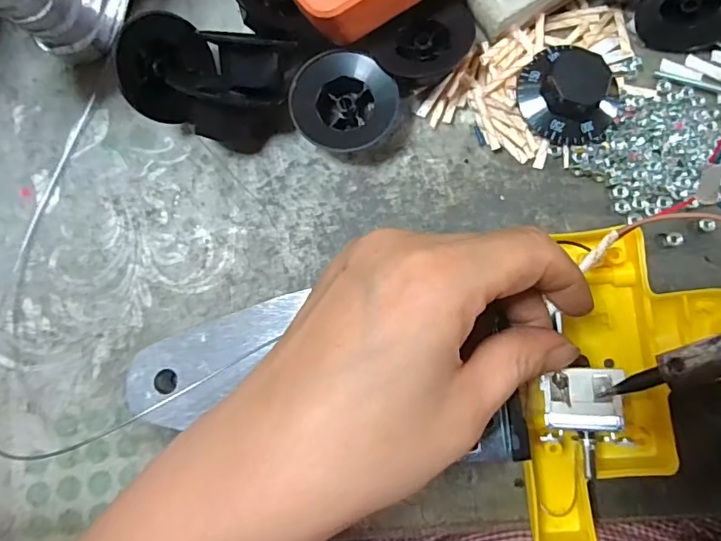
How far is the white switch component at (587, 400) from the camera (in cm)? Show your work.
Edge pixels: (543, 400), (623, 400)
Actual size ≈ 2.9 cm
Size in the image = 623 - 543 = 80 px
Focal length ≈ 530 px
Distance from the camera = focal length · actual size / size in the image = 530 · 2.9 / 80 = 19.2 cm
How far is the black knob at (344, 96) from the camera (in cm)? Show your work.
Edge pixels: (288, 102), (401, 102)
Actual size ≈ 5.4 cm
Size in the image = 401 - 288 = 113 px
Distance from the camera = focal length · actual size / size in the image = 530 · 5.4 / 113 = 25.3 cm
